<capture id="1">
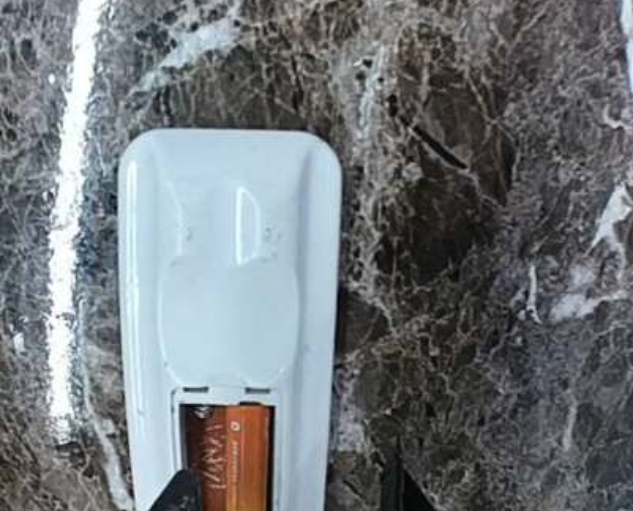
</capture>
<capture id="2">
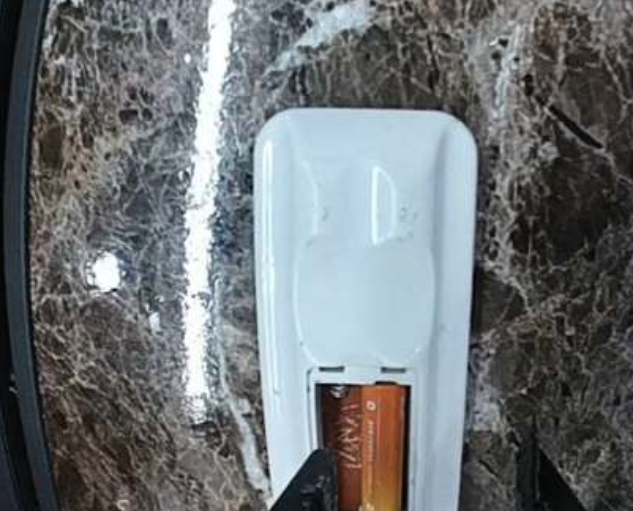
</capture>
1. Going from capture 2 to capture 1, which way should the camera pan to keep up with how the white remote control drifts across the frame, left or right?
left
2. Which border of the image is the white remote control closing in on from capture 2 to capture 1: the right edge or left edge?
left edge
